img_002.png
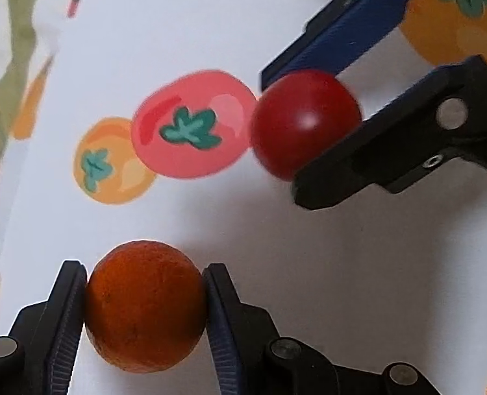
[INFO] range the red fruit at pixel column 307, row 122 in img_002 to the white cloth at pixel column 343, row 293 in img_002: 78 mm
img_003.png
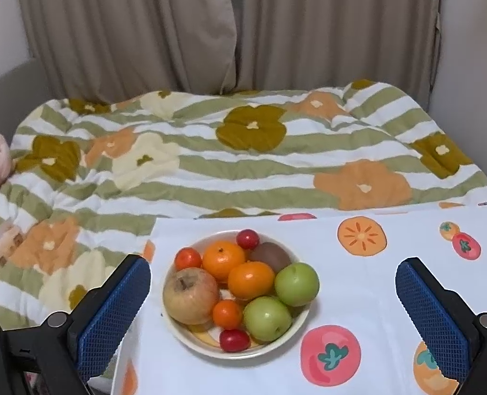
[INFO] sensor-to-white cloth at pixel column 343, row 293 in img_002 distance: 154 mm
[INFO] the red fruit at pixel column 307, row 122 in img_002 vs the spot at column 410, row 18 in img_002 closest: The red fruit at pixel column 307, row 122 in img_002
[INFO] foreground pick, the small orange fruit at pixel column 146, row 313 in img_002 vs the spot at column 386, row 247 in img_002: The small orange fruit at pixel column 146, row 313 in img_002
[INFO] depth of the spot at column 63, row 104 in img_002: 208 mm
